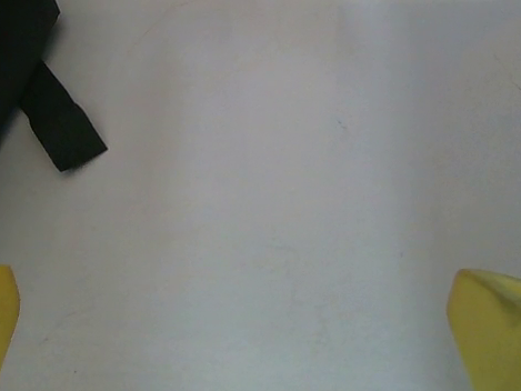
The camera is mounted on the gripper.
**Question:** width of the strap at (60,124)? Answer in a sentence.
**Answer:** The estimated width of the strap at (60,124) is 26 mm.

